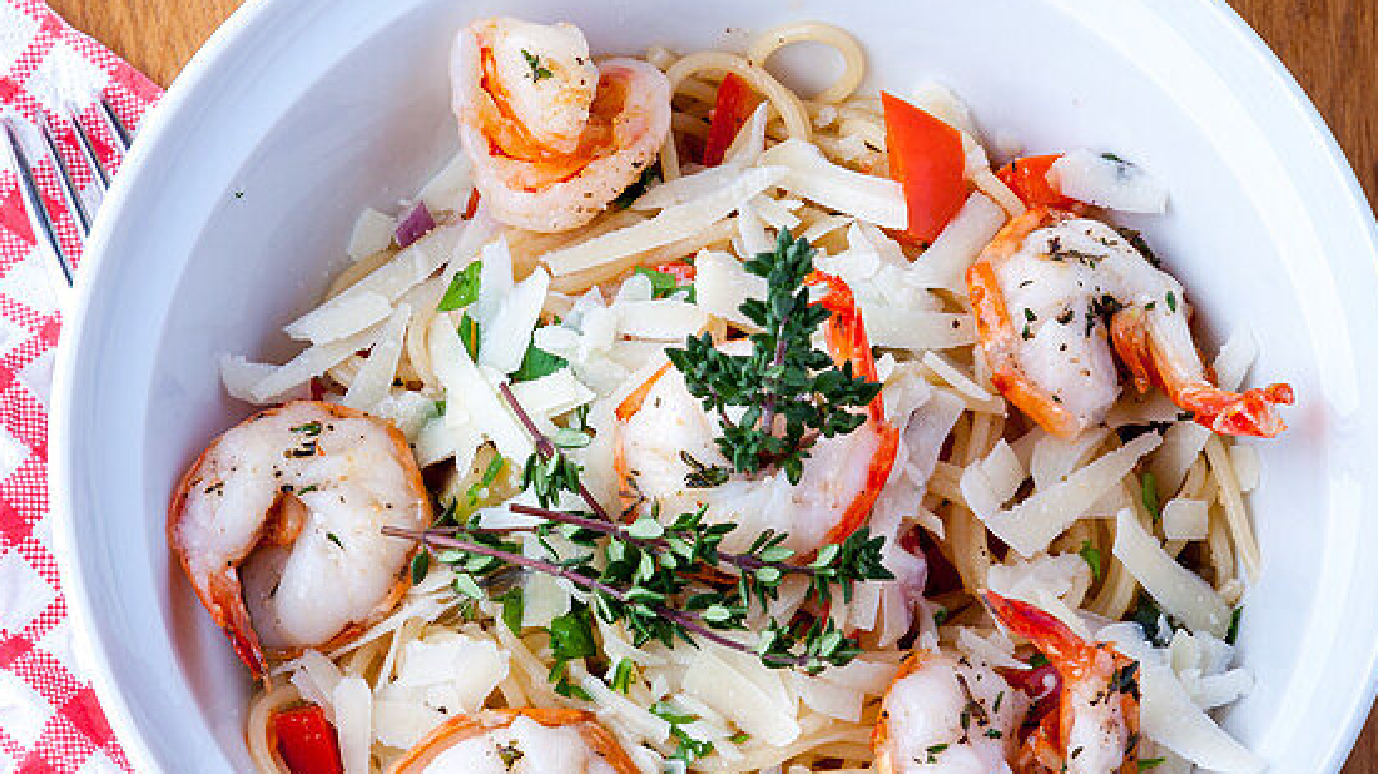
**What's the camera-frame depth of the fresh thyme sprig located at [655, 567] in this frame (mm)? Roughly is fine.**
429 millimeters

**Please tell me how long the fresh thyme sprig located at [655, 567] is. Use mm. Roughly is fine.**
65 millimeters

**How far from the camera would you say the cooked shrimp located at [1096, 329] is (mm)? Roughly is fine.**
451 millimeters

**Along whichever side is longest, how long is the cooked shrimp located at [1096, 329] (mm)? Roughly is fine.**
51 millimeters

